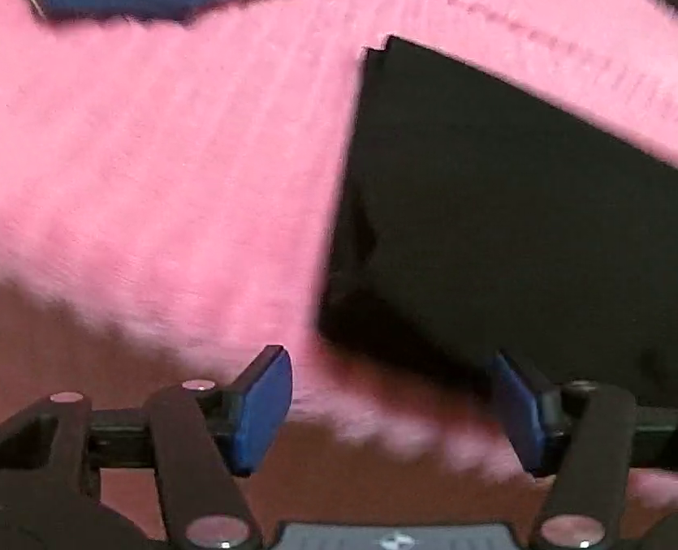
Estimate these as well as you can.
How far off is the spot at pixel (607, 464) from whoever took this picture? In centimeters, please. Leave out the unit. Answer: 7.5
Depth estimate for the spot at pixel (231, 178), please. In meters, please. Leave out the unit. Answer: 0.243
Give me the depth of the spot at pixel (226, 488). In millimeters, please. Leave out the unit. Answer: 76
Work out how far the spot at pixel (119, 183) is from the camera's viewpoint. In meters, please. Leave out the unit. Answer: 0.223
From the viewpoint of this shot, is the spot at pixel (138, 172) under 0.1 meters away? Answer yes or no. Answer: No.
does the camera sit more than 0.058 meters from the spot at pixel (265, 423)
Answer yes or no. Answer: Yes.
